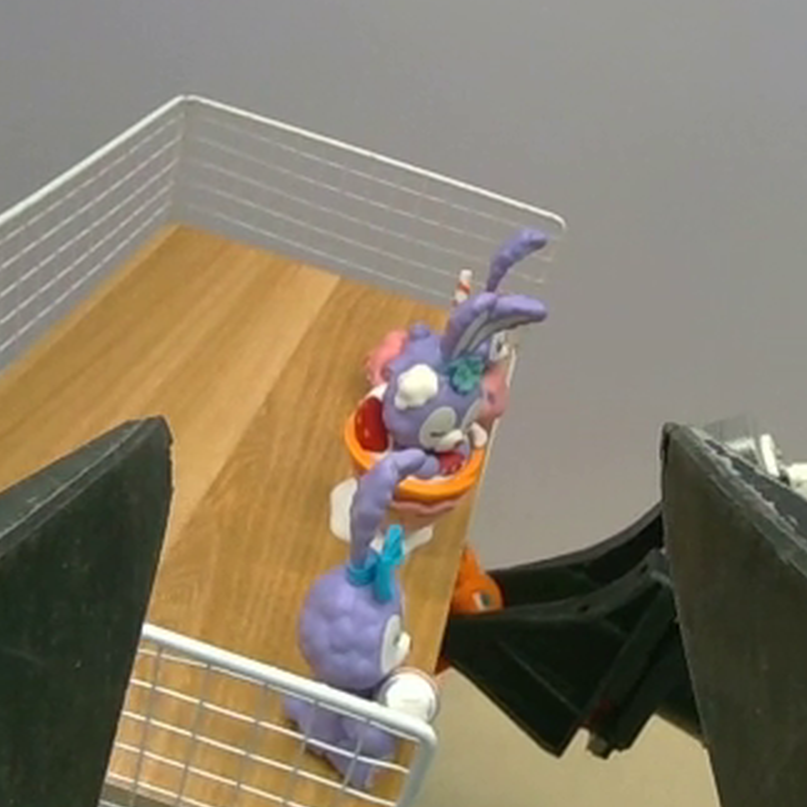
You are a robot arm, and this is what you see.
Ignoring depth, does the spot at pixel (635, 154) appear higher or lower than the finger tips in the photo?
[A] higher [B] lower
A
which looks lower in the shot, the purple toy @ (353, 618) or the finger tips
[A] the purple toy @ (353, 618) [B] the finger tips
A
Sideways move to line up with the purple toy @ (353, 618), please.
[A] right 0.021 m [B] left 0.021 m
B
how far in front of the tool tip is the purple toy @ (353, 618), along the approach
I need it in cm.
2.4 cm
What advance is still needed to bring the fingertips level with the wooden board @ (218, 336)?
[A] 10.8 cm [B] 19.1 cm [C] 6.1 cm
B
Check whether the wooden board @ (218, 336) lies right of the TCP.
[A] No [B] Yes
A
